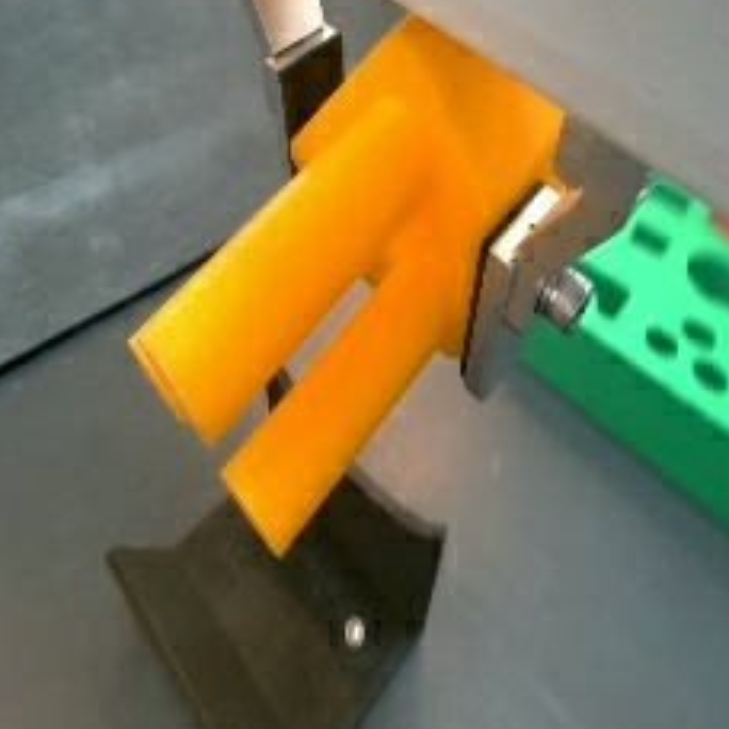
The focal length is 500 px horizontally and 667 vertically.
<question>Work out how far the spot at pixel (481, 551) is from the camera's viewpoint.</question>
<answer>29 centimeters.</answer>
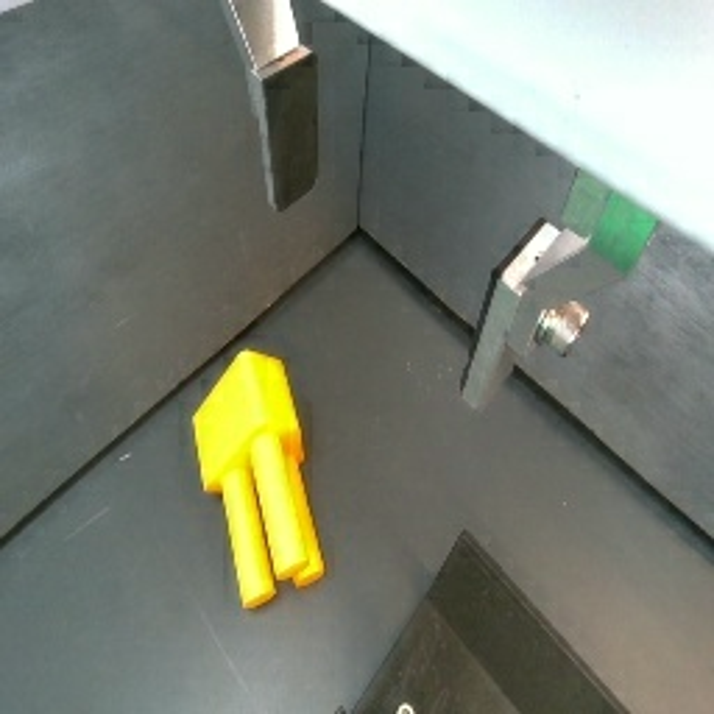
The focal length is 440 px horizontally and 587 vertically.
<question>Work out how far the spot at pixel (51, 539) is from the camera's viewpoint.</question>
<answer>28 centimeters.</answer>
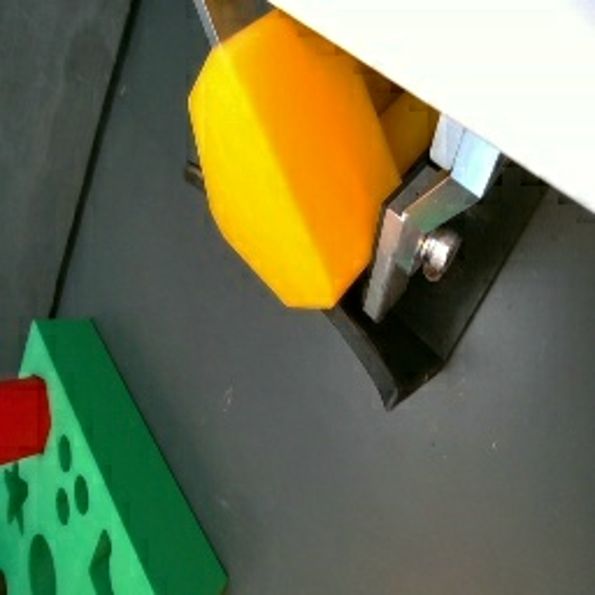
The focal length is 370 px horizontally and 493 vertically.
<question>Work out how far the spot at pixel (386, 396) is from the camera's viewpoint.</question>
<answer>12 centimeters.</answer>
